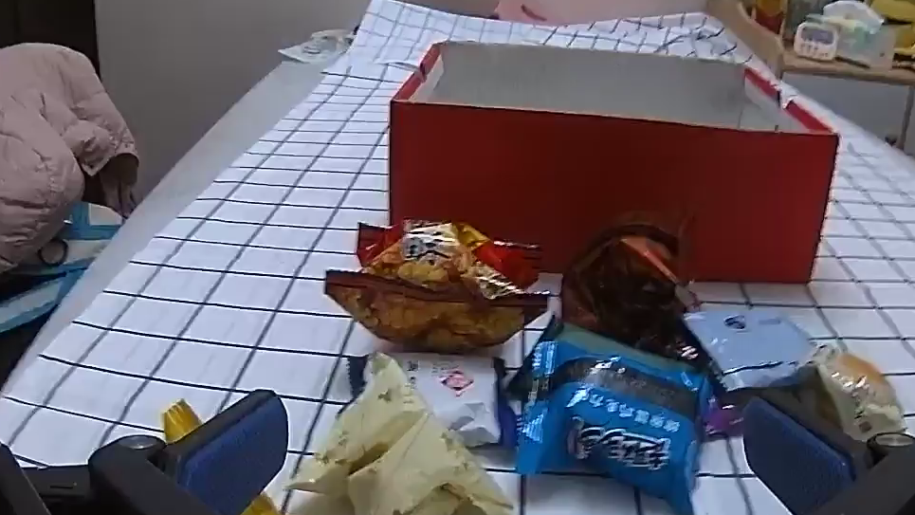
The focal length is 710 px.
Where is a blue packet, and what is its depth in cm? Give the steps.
Position in the image: (616, 409)
Edges: (529, 396), (699, 443)
Size in pixels = sqrt((699 - 529)**2 + (443 - 396)**2) = 176 px
True size ~ 7.3 cm
Depth = focal length * true size / size in pixels = 710 * 7.3 / 176 = 29.4 cm
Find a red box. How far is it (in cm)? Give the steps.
Position in the image: (521, 144)
Edges: (390, 149), (832, 175)
Size in pixels = sqrt((832 - 390)**2 + (175 - 149)**2) = 443 px
True size ~ 27.1 cm
Depth = focal length * true size / size in pixels = 710 * 27.1 / 443 = 43.4 cm
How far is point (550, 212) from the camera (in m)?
0.425
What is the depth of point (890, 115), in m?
1.138
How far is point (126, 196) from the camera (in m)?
1.159
